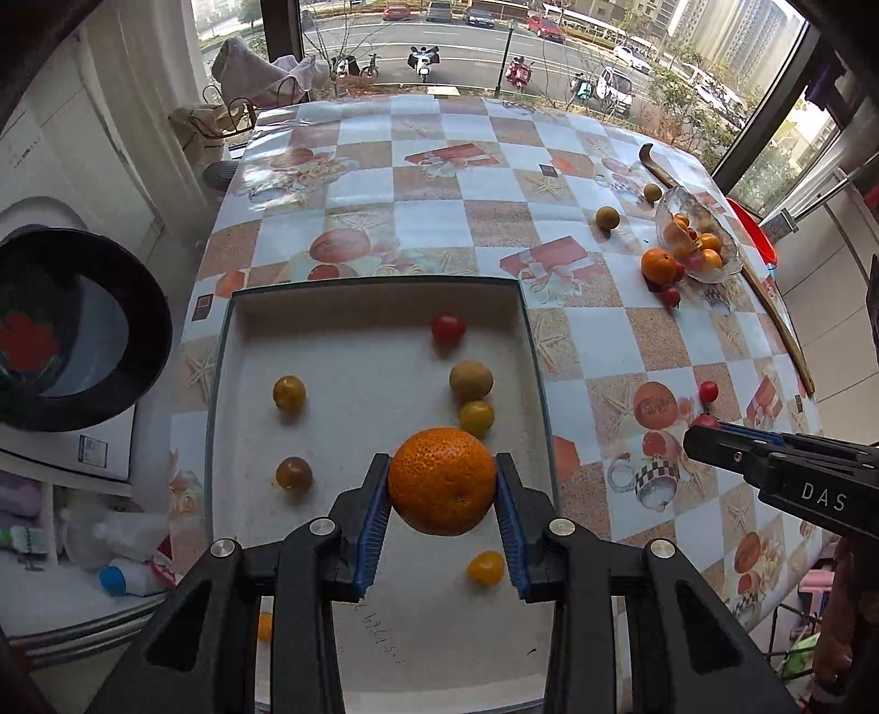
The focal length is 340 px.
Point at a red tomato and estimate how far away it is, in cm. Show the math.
Pixel: (446, 328)
Endpoints: (431, 328), (465, 328)
Apparent size = 465 − 431 = 34 px
Physical size ≈ 2.3 cm
Depth = focal length × physical size ÷ apparent size = 340 × 2.3 ÷ 34 = 23.0 cm
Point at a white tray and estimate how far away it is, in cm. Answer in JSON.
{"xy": [450, 648], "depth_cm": 16.6}
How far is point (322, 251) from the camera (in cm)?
26.3
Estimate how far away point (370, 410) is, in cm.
21.8
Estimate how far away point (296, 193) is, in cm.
28.8
